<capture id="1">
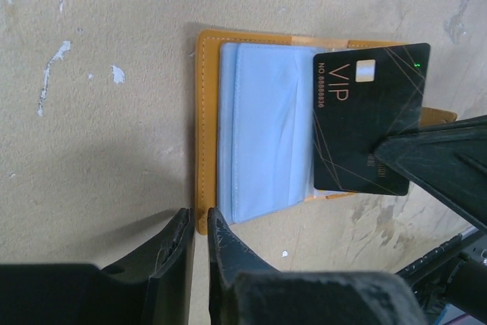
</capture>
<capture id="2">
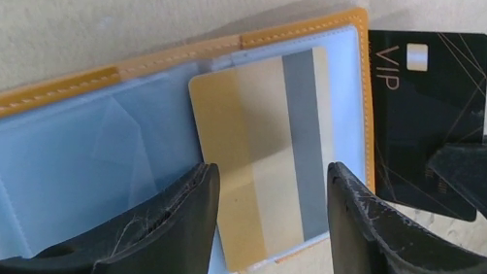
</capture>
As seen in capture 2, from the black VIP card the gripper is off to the left.
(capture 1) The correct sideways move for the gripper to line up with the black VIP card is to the right.
